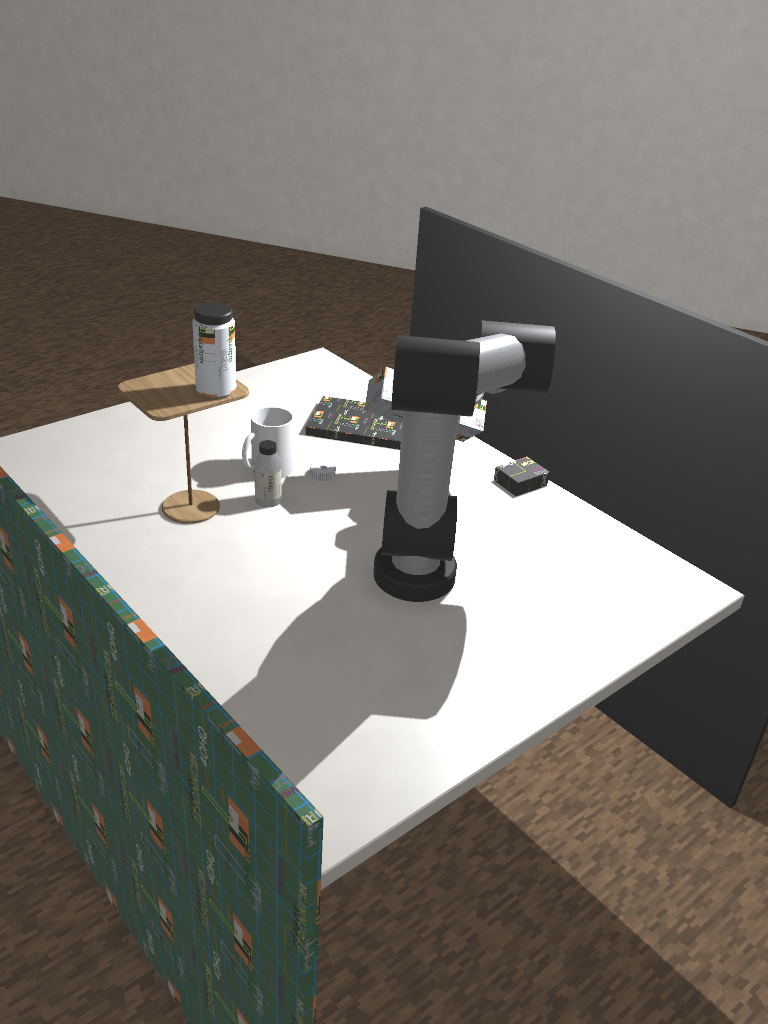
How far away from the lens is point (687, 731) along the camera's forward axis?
218.1 cm

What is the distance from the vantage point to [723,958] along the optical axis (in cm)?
185.2

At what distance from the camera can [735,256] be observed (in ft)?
14.370

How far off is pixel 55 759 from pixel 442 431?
1.054 metres

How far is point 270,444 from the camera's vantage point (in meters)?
1.668

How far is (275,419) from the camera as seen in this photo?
5.924 feet

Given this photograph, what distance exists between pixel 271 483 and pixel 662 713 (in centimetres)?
112.3

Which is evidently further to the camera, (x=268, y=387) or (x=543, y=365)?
(x=268, y=387)

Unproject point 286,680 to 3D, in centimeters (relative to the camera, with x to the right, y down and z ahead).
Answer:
(-13.7, 23.7, 135.5)

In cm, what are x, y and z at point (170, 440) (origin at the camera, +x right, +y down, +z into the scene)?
(-41.9, -14.0, 188.7)

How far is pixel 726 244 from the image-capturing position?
4.366 m

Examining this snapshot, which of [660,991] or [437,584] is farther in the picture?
[660,991]

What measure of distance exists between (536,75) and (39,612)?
3.627 m

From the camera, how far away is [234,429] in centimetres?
193.9

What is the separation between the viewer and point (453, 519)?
4.798ft

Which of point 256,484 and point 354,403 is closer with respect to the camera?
point 256,484

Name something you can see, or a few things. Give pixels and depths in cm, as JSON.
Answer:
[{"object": "box", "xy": [521, 476], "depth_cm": 179.4}, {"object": "mug", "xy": [274, 431], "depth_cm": 173.5}]

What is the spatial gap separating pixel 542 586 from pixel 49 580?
0.778 m
